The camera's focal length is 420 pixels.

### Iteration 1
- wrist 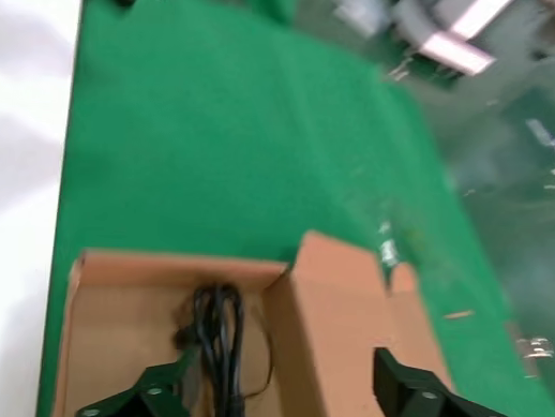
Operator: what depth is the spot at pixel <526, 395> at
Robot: 20.6 in

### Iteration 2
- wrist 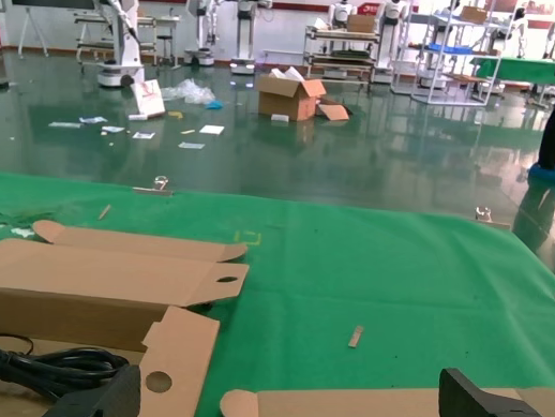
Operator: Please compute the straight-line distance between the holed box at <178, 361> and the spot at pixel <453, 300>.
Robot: 14.0 in
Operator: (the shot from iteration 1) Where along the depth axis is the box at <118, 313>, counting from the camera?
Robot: 13.1 in

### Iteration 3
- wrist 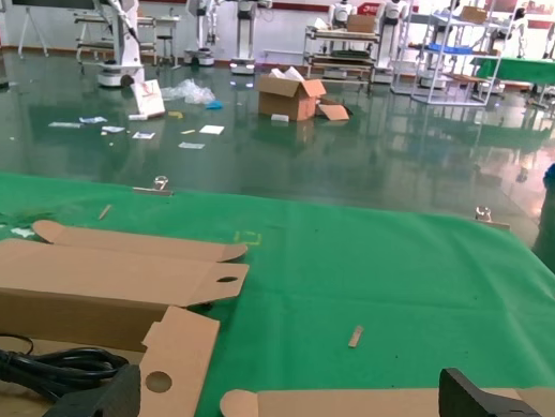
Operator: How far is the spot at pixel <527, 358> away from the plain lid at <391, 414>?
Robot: 7.3 in
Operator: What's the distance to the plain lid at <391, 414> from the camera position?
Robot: 14.3 in
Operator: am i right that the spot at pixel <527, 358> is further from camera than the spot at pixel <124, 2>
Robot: No
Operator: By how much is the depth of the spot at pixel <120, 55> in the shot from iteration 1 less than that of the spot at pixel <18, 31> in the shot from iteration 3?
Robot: 203.8 in
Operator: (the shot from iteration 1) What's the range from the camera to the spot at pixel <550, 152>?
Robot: 124.0 in

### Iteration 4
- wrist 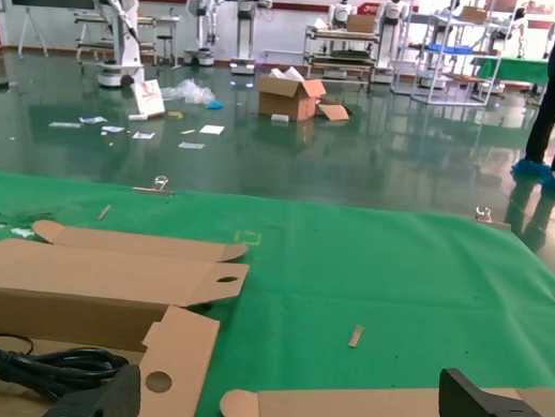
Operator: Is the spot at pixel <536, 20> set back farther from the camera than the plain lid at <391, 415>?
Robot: Yes
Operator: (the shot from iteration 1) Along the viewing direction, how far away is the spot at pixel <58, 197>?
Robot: 13.9 in
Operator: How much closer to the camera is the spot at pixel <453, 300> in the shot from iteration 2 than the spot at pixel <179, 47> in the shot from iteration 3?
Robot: 205.6 in
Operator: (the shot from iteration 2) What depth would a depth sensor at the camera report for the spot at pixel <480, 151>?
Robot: 143.0 in
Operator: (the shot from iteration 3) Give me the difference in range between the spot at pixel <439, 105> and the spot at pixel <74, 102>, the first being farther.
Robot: 33.7 in
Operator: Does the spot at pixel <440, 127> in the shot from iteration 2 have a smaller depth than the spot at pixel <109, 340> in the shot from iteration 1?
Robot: No
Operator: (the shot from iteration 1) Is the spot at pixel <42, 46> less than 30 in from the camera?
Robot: Yes
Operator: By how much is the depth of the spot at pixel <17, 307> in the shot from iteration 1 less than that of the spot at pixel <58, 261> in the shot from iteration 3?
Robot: 7.6 in
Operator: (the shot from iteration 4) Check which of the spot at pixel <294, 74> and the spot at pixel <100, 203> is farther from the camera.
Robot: The spot at pixel <294, 74>
